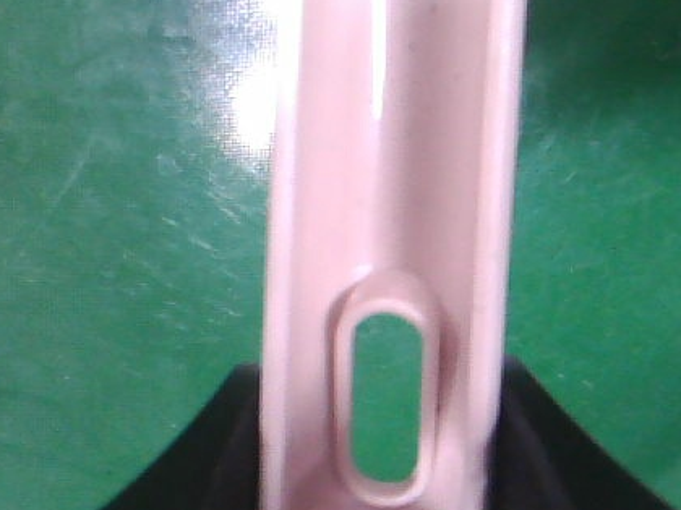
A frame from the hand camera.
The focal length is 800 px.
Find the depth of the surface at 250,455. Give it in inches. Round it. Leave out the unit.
4

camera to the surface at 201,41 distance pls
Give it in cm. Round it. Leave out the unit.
20

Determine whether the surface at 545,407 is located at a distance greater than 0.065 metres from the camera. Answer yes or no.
Yes

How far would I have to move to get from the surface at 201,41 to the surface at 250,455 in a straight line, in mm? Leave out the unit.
132

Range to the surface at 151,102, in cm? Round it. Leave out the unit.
22

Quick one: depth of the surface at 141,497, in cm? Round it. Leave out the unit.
8

